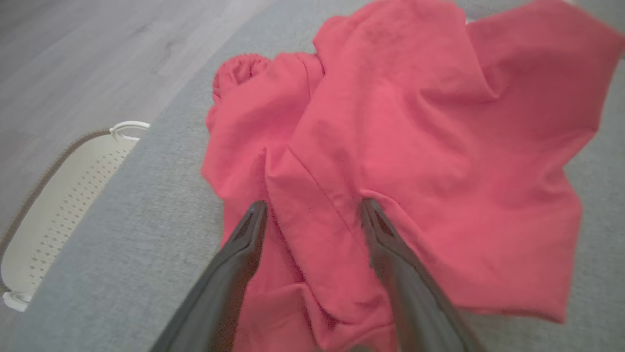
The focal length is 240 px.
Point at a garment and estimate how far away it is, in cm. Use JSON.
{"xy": [415, 156], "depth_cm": 10.5}
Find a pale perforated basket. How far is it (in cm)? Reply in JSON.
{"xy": [59, 195], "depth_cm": 41.5}
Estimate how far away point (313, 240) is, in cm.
9.7
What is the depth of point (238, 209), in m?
0.109
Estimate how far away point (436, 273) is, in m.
0.086
